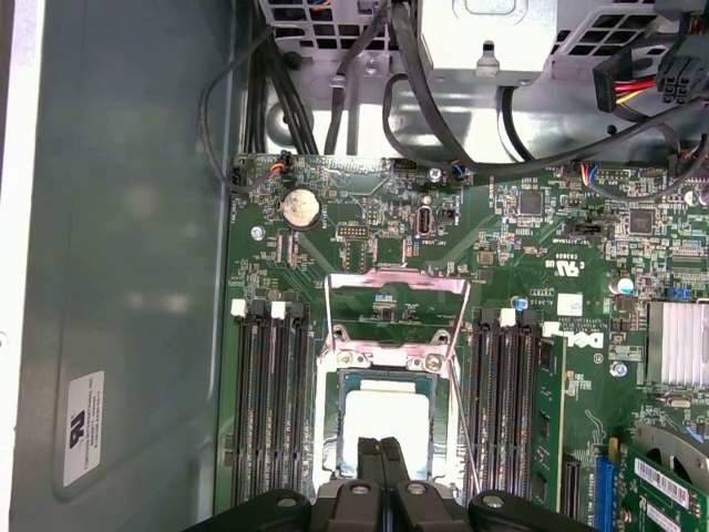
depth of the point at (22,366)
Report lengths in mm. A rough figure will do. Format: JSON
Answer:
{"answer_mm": 104}
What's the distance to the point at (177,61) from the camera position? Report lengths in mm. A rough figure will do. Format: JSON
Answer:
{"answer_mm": 177}
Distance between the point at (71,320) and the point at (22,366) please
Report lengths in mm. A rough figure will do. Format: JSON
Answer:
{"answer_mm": 19}
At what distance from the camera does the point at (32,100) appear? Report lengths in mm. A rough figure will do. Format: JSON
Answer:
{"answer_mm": 93}
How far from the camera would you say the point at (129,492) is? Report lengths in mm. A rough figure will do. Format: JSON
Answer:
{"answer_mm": 156}
